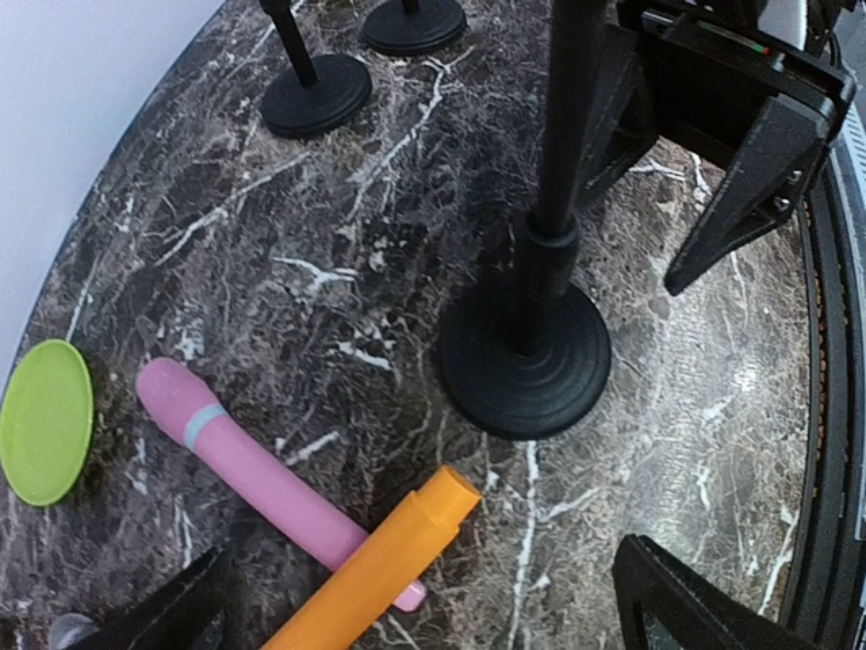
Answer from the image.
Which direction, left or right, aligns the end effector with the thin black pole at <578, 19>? right
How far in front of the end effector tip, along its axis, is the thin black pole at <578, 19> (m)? 0.036 m
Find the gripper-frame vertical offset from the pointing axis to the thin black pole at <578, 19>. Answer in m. up by 0.114 m
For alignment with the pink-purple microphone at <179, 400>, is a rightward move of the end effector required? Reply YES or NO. NO
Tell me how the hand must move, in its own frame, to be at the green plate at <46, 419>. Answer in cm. left by 34.3 cm, down by 11.9 cm, forward by 19.4 cm
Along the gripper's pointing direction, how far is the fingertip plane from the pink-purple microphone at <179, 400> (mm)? 164 mm
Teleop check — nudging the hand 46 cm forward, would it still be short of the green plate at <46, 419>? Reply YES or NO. NO
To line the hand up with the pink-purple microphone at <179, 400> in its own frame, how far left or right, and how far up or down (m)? left by 0.160 m, down by 0.065 m
